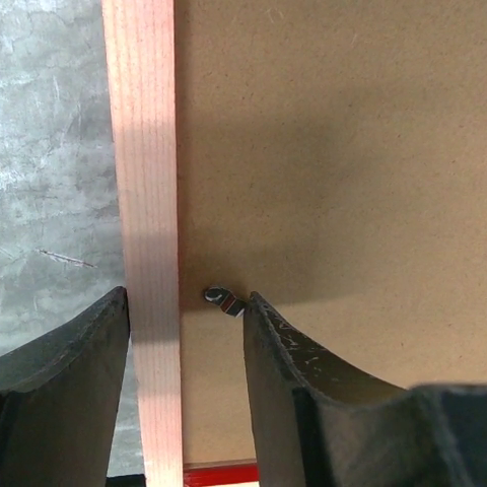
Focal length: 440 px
Q1. From the fingertips, how far forward (along the gripper axis) is the wood strip at pixel (138, 20)? A rough figure will do.
A1. Approximately 31 mm

Q2. My fingers vs the wood strip at pixel (138, 20): how far apart, left to right? A rough figure will do.
A2. 11 mm to the left

